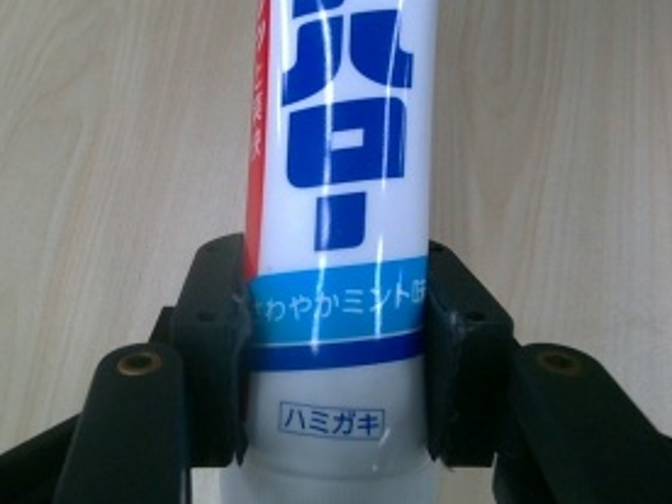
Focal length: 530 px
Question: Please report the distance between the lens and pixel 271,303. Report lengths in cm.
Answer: Roughly 6.8 centimetres.

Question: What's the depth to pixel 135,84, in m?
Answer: Approximately 0.208 metres.

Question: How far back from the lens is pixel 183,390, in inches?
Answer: Looks like 2.6 inches.

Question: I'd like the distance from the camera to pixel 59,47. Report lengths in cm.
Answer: 21.3 centimetres or so.

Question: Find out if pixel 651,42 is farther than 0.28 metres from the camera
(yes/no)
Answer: no

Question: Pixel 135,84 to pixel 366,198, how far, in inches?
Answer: Straight line: 7.0 inches.

